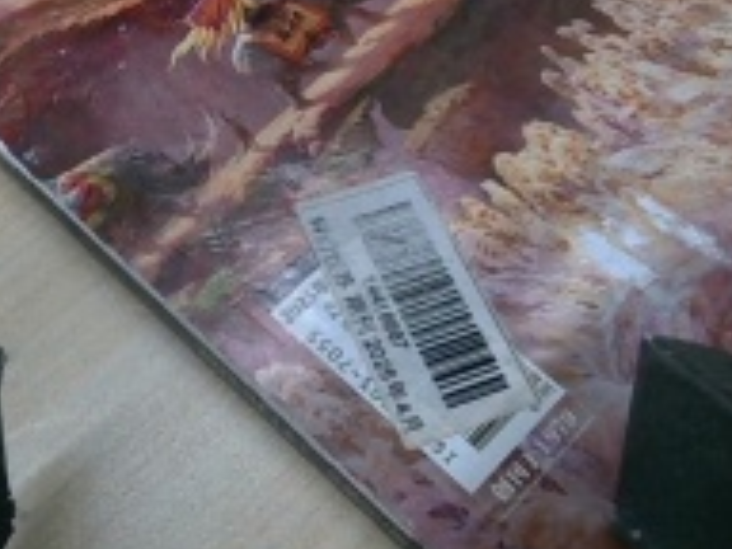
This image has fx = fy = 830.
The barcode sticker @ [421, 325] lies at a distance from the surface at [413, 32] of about 54mm.
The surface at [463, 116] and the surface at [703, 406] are 67mm apart.
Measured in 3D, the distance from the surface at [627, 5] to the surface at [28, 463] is 122mm.
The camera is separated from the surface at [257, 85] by 134mm.
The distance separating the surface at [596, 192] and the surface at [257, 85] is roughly 55mm.
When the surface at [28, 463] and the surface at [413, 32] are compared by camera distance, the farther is the surface at [413, 32].
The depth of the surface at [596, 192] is 131mm.
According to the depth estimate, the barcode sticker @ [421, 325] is 116mm from the camera.
